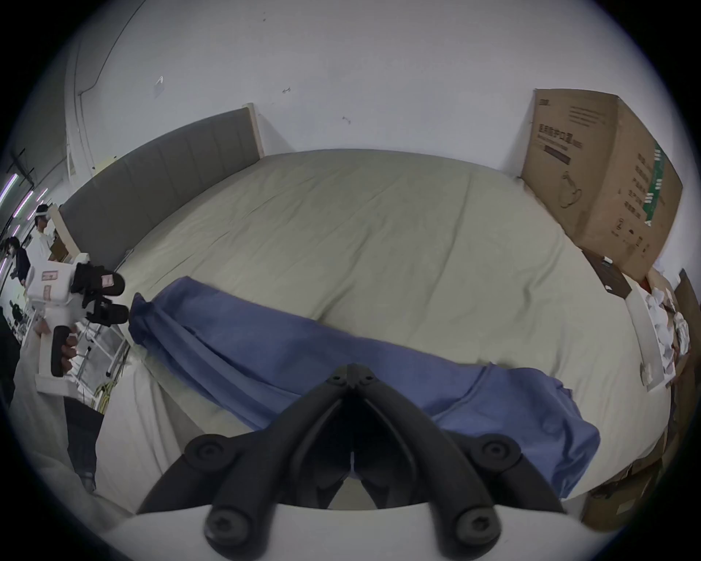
Operator: Which one is farther, camera-wise: the point at (293,161) or the point at (208,235)?
A: the point at (208,235)
B: the point at (293,161)
Robot: B: the point at (293,161)
Operator: Judging from the image, how far is the point at (452,362) from the point at (472,374)?
A: 3 cm
B: 5 cm
Robot: A: 3 cm
Operator: The point at (472,374) or the point at (323,426), farther from camera?
A: the point at (472,374)
B: the point at (323,426)
Robot: A: the point at (472,374)
